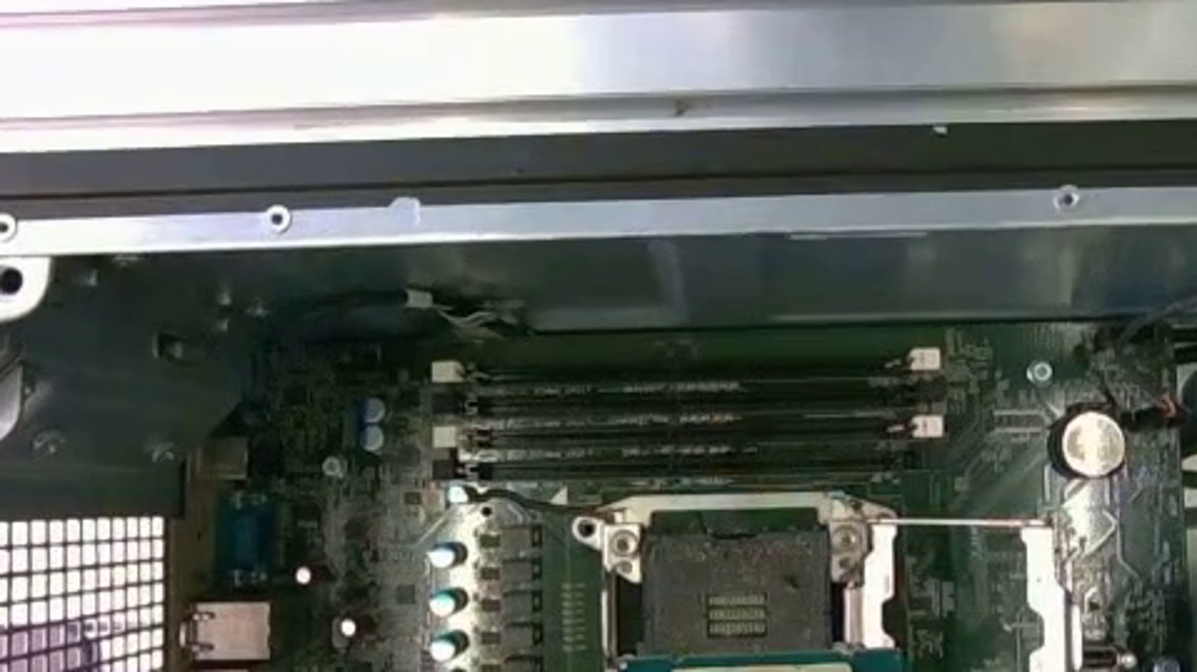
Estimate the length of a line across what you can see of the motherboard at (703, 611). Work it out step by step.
True span: about 29.9 cm
Edges: (193, 610), (1188, 613)
Span in pixels = sqrt((1188 - 193)^2 + (613 - 610)^2) = 995 px
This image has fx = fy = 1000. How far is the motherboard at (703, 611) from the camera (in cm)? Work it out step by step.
Depth = focal length * true span / span in pixels = 1000 * 29.9 / 995 = 30.1 cm
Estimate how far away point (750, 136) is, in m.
0.172
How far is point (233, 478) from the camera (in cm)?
30.9
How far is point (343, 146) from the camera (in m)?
0.173
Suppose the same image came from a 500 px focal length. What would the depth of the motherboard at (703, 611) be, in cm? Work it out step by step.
Depth = focal length * true span / span in pixels = 500 * 29.9 / 995 = 15.0 cm
